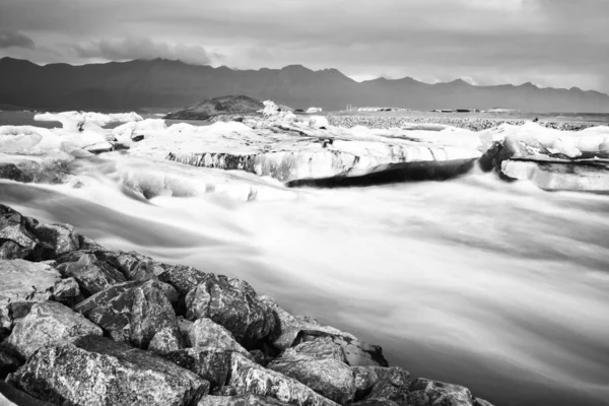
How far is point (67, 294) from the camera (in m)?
4.875
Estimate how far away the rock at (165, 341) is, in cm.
416.0
